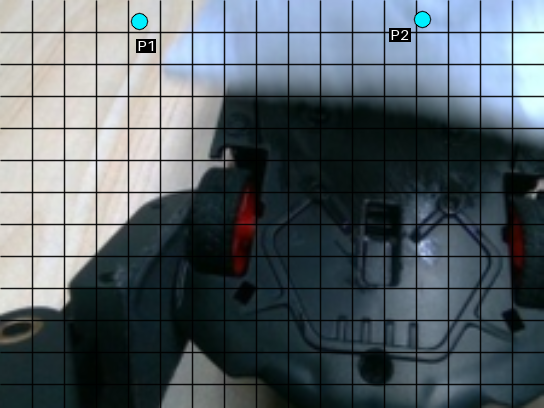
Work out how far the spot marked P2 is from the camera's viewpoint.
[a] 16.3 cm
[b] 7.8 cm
b
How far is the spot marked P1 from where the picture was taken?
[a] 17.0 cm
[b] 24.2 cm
a
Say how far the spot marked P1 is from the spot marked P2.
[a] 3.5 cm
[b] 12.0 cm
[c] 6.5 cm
b
